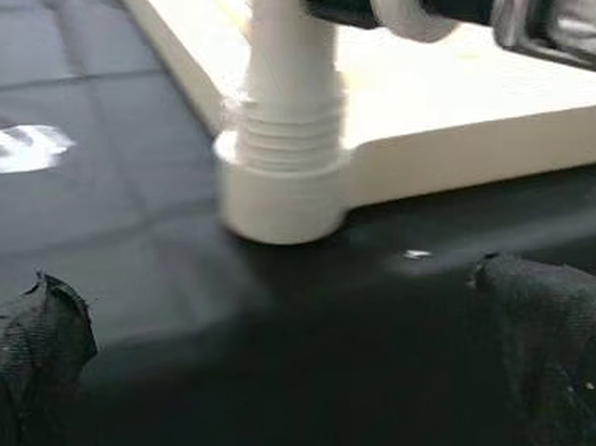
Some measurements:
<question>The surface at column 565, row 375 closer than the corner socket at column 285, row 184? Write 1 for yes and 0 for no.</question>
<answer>1</answer>
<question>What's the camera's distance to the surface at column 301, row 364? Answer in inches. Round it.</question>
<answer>11 inches</answer>
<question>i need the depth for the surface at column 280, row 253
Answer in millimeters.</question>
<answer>296 millimeters</answer>
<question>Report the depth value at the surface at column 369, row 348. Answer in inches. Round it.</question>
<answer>11 inches</answer>
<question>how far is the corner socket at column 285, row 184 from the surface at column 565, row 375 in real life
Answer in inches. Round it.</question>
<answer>8 inches</answer>
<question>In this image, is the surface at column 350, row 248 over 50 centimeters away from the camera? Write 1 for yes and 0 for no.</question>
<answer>0</answer>
